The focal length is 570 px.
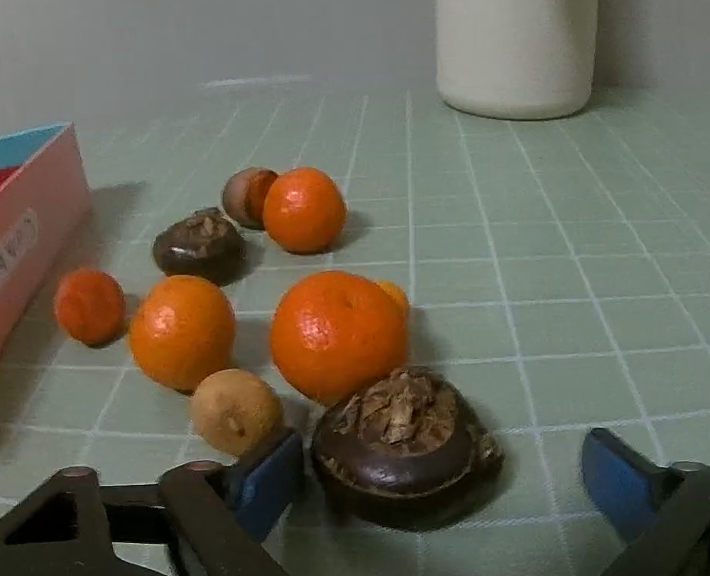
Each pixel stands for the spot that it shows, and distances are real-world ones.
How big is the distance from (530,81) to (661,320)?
248 millimetres

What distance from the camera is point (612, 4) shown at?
1.493ft

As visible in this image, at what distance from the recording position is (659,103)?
0.444m

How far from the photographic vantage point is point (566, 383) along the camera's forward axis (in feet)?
0.588

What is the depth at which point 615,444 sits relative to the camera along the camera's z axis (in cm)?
11.8

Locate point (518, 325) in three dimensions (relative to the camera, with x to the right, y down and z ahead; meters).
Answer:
(0.061, 0.014, 0.209)

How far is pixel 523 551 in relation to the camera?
129 millimetres

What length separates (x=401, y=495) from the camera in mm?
130

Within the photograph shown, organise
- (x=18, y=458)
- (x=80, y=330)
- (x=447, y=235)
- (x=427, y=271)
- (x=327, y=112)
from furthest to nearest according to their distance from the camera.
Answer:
1. (x=327, y=112)
2. (x=447, y=235)
3. (x=427, y=271)
4. (x=80, y=330)
5. (x=18, y=458)

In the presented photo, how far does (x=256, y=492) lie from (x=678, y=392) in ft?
0.462

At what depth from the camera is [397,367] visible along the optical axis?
0.165m

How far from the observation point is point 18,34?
52.7cm

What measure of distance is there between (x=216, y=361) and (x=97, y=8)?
0.507 meters

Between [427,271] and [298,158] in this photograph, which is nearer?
[427,271]

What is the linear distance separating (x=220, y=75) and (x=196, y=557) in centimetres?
54.2

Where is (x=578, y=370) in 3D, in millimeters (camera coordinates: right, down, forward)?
(76, 28, 184)

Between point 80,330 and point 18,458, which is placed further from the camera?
point 80,330

